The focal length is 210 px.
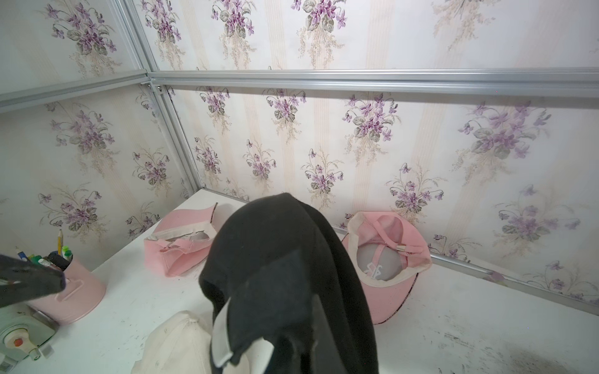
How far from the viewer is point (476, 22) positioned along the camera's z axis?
32.5 centimetres

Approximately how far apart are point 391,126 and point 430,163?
11.5 centimetres

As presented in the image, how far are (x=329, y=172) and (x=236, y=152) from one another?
1.057 feet

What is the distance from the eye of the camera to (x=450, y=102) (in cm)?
39.2

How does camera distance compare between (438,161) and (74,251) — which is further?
(74,251)

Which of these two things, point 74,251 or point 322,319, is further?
point 74,251

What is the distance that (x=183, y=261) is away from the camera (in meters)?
0.503

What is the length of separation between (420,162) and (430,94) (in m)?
0.135

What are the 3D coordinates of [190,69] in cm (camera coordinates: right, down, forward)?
(-31.9, -31.0, 60.0)

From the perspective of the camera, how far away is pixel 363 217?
1.836 ft

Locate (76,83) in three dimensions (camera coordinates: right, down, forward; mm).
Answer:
(-534, -225, 495)

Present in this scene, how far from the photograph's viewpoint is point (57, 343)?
1.394 ft

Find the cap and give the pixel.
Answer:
(279, 265)

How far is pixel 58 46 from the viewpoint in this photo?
482 mm

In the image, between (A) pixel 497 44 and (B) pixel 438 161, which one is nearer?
(A) pixel 497 44

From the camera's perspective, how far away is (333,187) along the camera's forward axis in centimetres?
59.9

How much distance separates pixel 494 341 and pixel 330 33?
0.626m

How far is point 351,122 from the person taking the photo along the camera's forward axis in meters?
0.492
